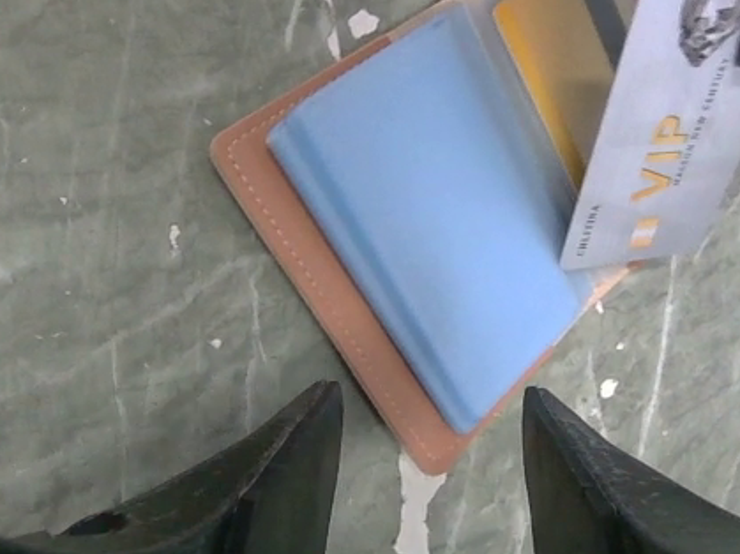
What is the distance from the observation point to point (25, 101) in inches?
5.75

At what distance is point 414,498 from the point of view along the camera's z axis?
0.634 feet

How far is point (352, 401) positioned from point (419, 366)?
0.020 meters

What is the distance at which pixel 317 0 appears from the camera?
0.176m

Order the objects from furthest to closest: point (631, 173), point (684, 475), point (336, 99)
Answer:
point (684, 475)
point (631, 173)
point (336, 99)

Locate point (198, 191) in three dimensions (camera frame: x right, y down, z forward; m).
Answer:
(-0.038, -0.019, 0.163)

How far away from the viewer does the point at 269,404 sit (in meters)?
0.172

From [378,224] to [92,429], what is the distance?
80mm

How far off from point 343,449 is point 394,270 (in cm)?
4.9

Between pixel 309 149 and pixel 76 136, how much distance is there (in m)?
0.049

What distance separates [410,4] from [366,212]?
6.0 centimetres

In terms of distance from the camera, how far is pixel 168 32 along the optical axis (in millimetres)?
159

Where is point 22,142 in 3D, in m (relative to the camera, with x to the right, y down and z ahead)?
(-0.069, -0.027, 0.146)

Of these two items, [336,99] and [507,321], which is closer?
[336,99]

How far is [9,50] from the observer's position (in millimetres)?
145

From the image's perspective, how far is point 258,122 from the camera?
16.7cm

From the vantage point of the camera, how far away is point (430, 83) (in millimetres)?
183

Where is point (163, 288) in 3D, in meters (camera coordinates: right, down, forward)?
(-0.046, 0.003, 0.159)

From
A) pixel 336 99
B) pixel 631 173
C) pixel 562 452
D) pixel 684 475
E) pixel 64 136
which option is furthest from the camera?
pixel 684 475

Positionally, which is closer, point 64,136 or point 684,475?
point 64,136

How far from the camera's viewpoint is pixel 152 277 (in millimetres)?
158

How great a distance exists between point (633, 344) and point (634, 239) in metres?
0.047

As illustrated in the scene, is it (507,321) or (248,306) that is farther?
(507,321)
